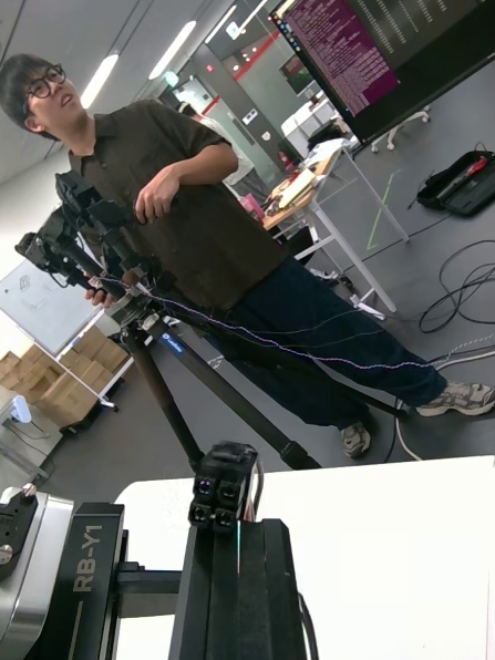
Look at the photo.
How far is the point at column 401, row 591 from me, looking through this camera? Use feet.
Answer:
1.4 ft.
The point at column 41, row 51: less than 7 ft from camera? True or false?
Answer:
False.
For the point at column 437, row 227 and the point at column 188, row 254, how much farther from the camera is the first? Use feet.
Answer:
3.8 ft.
From the viewpoint of this shot, is the point at column 251, row 42 under 30 ft away? True or false?
Answer:
True.
Quick one: how much further out is the point at column 378, row 169 than the point at column 476, row 401? Use feet.
Answer:
8.6 ft.
